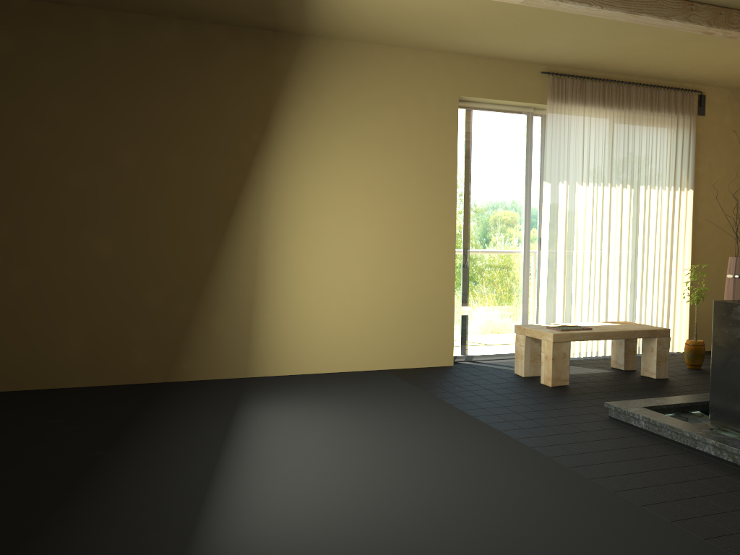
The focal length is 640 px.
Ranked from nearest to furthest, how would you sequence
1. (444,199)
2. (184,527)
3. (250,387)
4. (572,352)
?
(184,527), (250,387), (444,199), (572,352)

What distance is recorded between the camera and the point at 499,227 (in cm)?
584

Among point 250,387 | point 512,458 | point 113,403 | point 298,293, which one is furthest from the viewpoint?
point 298,293

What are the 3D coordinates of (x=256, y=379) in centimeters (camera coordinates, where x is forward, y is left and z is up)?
(490, 87, -85)

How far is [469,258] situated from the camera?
5743 millimetres

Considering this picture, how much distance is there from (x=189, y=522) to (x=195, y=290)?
2587 millimetres

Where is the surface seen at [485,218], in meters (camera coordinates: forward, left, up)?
(5.78, -1.04, 0.44)

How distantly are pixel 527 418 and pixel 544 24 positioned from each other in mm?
2806

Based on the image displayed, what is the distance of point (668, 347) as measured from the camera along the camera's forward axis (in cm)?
512

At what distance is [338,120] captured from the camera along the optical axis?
5.10m

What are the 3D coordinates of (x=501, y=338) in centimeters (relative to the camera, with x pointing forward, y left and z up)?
(589, -121, -65)

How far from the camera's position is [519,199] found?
5895mm

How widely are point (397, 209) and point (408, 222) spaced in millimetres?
149

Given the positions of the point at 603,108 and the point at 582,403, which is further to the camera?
the point at 603,108

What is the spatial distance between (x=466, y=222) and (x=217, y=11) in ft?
8.79

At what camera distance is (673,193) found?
6.25m

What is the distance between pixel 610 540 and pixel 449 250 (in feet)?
11.1

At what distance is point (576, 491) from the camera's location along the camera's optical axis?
275 cm

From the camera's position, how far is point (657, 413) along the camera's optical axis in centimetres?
374

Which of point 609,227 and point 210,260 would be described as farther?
point 609,227

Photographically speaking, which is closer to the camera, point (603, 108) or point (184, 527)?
point (184, 527)

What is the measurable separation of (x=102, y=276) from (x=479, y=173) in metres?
3.25

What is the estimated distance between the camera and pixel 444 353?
5.51m
